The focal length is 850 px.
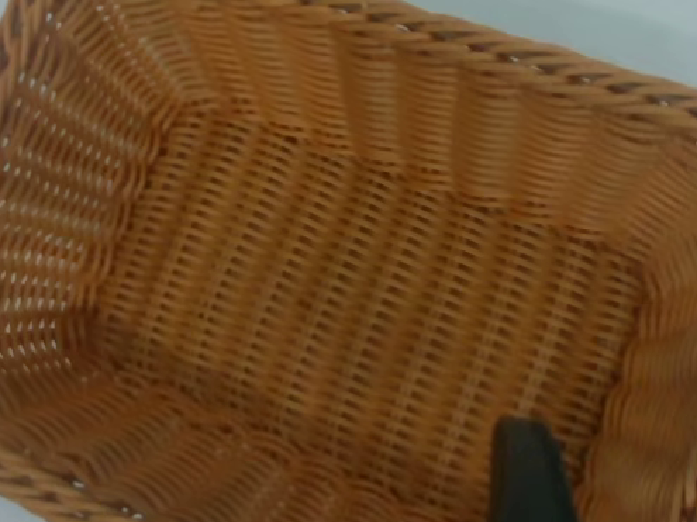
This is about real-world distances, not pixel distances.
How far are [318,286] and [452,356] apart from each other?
0.064 m

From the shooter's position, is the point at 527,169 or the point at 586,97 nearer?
the point at 586,97

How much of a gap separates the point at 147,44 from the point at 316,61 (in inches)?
3.04

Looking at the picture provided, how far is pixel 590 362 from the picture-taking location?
334 mm

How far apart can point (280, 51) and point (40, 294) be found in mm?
145

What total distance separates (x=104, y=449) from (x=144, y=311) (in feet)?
0.254

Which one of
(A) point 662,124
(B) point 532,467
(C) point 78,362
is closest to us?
(B) point 532,467

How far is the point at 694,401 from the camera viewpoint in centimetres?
26.4

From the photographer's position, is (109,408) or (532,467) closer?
(532,467)

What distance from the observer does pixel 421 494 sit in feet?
1.115

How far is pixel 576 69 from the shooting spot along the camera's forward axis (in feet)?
0.915

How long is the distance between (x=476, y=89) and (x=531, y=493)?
219 millimetres

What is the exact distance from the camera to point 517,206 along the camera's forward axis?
0.346 metres

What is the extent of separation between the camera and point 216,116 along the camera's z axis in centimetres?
38.7

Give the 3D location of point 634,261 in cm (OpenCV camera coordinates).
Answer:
(11.3, 0.0, 33.9)

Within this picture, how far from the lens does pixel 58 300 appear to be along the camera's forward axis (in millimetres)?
374

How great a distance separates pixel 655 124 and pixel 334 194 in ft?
0.469

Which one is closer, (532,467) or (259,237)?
(532,467)

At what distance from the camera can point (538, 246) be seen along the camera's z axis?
0.347 meters

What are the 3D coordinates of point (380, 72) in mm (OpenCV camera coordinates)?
(12, -70, 317)

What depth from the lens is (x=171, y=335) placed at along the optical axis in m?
0.373

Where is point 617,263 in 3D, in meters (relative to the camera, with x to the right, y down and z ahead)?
(0.107, 0.001, 0.340)

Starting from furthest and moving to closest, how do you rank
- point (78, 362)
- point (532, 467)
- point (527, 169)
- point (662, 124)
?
point (78, 362), point (527, 169), point (662, 124), point (532, 467)
